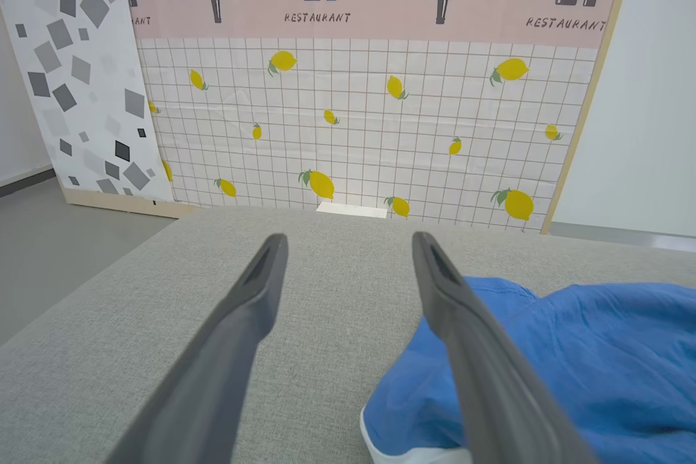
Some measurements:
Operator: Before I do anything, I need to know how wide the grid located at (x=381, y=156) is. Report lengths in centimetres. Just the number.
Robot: 46.6
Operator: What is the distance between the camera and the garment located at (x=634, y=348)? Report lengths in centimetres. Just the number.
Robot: 17.6
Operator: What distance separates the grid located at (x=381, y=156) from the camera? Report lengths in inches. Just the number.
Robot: 36.9
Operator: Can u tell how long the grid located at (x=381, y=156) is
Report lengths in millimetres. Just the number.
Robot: 1248
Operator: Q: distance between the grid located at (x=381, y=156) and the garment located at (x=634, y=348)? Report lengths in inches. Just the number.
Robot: 31.7
